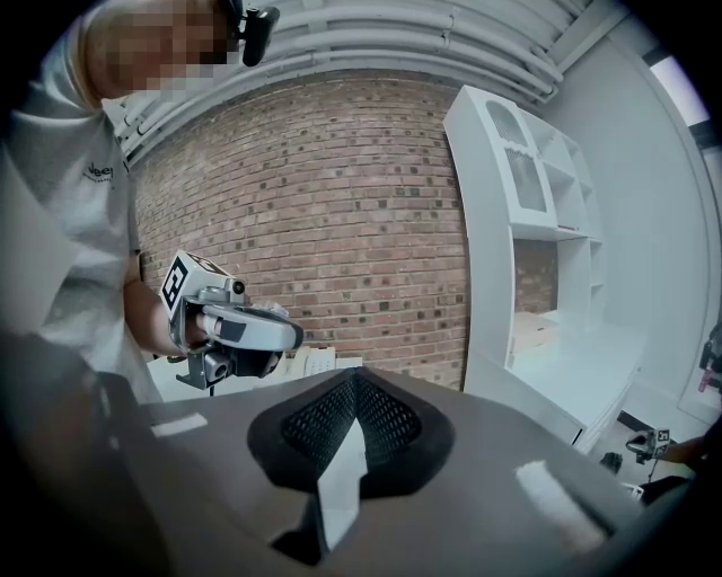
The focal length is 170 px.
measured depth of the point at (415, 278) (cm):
76.3
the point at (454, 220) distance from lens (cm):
73.8
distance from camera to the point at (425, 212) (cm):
73.7
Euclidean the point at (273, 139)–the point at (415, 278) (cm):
106.8
